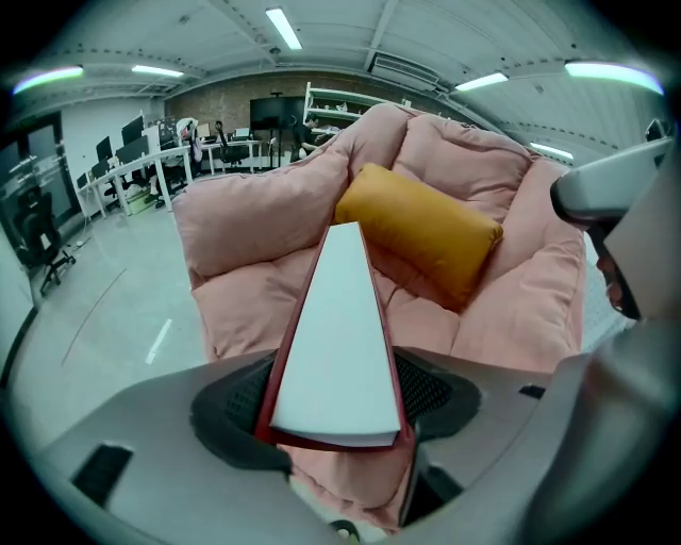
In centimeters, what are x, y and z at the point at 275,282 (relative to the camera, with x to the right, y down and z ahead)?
(-12.2, 1.9, 28.4)

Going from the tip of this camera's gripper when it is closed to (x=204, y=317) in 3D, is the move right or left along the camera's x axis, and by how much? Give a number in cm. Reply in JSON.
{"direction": "left", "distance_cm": 22.8}

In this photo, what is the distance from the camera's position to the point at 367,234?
0.355m

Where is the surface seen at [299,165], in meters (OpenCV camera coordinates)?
(-0.099, -0.256, 0.337)

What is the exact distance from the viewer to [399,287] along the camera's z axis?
1.238ft

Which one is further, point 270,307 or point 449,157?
point 449,157

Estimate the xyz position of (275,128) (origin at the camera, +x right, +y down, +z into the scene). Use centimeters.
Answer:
(-135.9, -298.1, 251.7)

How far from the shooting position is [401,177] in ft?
1.013

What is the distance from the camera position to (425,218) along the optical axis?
26.9cm

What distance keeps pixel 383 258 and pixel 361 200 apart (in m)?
0.143

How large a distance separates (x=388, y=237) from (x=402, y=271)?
0.093 metres

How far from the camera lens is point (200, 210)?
8.00 inches

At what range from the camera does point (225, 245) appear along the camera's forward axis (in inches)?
9.31

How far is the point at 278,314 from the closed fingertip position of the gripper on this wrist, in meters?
0.178

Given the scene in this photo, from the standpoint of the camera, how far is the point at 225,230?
8.98 inches

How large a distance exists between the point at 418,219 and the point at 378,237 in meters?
0.094

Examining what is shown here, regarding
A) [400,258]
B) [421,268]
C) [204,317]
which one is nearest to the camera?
[204,317]

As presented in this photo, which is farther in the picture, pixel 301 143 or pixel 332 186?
pixel 301 143

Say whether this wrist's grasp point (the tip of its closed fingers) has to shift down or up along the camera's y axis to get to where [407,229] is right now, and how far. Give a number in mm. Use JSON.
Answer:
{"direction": "up", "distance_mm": 135}

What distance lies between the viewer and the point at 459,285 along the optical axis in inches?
10.10

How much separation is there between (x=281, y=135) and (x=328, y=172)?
370.9 centimetres

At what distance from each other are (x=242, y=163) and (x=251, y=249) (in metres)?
3.944

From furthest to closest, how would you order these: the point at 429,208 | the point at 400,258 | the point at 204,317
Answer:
1. the point at 400,258
2. the point at 429,208
3. the point at 204,317

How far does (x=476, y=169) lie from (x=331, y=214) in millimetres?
392

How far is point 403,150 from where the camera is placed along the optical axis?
396mm

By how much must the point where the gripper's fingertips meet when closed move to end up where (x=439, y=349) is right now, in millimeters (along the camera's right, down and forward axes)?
(143, 65, 98)

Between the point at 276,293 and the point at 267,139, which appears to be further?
the point at 267,139
